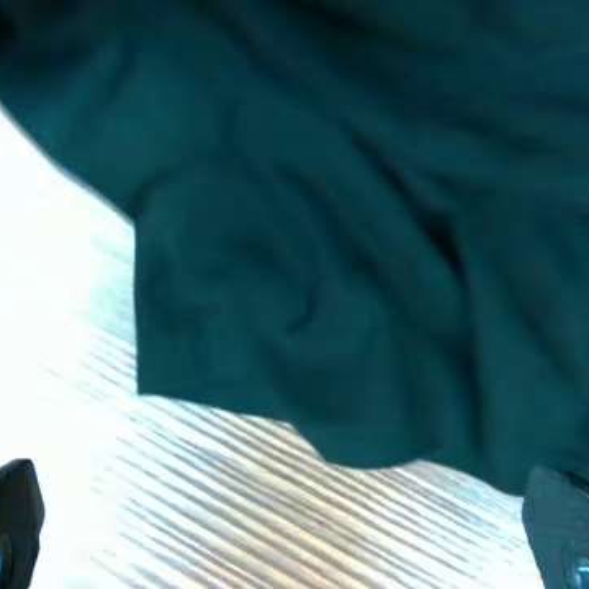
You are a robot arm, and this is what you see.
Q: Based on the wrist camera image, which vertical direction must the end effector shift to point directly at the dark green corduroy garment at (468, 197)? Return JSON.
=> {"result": "up"}
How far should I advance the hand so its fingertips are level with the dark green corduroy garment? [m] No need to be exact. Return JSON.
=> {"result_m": 0.14}
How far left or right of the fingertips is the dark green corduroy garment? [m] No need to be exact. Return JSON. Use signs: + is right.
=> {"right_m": 0.07}
